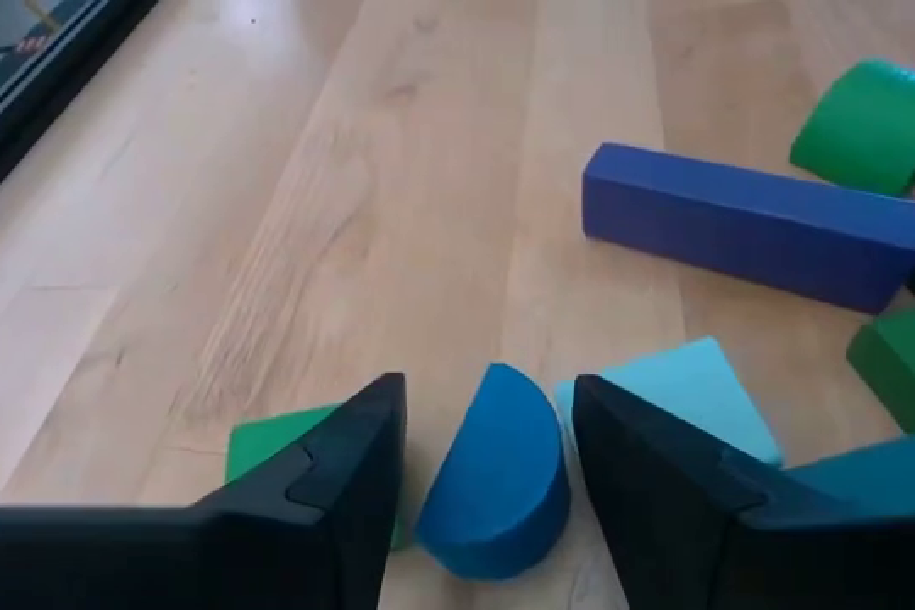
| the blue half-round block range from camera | 4 inches. |
